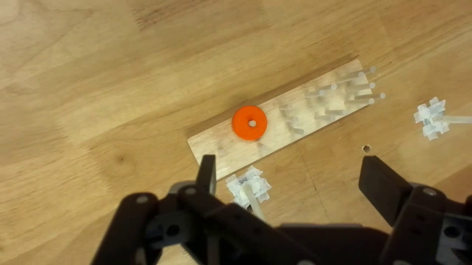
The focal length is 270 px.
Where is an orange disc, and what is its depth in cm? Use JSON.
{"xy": [242, 128], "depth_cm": 28.6}
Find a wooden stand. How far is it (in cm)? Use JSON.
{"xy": [236, 158], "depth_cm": 29.1}
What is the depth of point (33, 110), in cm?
26.5
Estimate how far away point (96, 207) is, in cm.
28.1
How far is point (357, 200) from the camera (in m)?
0.334
